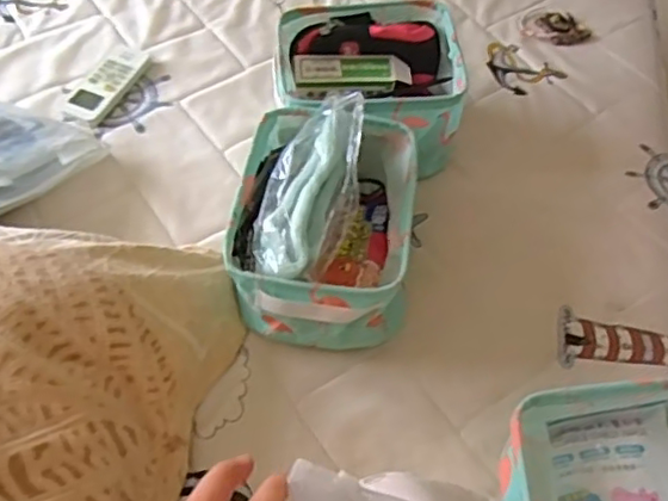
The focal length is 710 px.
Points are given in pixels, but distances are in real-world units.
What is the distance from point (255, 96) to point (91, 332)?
41.3 cm

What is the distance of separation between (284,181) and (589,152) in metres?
0.424

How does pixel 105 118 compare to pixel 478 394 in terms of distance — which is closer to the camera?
pixel 478 394

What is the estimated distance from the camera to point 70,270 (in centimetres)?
61.0

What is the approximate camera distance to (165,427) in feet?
2.019

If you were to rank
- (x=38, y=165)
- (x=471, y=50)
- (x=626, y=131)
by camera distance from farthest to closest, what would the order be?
(x=471, y=50) → (x=626, y=131) → (x=38, y=165)

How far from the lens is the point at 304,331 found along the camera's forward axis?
26.01 inches

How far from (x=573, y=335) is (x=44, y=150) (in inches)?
23.05

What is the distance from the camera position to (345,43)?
812mm

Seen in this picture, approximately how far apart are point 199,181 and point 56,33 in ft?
1.121

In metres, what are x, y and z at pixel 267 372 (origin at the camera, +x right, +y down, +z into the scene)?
(-0.063, 0.118, 0.692)

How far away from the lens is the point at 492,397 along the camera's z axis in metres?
0.674

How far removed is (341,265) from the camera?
712mm

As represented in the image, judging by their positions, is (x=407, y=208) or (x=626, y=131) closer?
(x=407, y=208)

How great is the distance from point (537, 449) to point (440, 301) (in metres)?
0.199

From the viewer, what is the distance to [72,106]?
867 millimetres

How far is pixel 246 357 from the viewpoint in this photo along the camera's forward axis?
0.698 metres

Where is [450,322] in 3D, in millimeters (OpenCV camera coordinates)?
(119, 73, 719)

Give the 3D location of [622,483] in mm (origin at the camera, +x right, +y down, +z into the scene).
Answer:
(235, 190, 576)

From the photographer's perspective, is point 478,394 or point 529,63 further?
point 529,63

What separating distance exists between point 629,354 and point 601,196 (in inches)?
7.98

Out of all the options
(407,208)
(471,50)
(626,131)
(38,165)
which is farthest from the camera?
(471,50)

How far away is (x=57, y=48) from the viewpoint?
947mm
